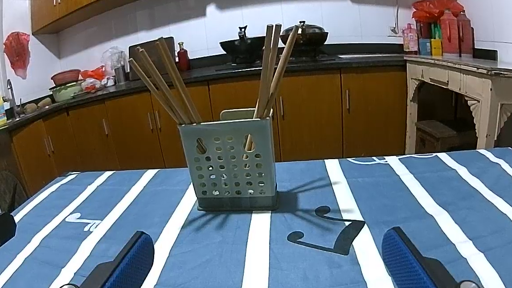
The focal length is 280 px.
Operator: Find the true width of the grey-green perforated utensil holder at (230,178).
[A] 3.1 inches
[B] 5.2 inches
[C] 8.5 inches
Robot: B
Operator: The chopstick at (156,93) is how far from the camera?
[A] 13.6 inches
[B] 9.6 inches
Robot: A
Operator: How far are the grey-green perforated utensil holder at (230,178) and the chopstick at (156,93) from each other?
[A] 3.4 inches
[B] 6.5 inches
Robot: B
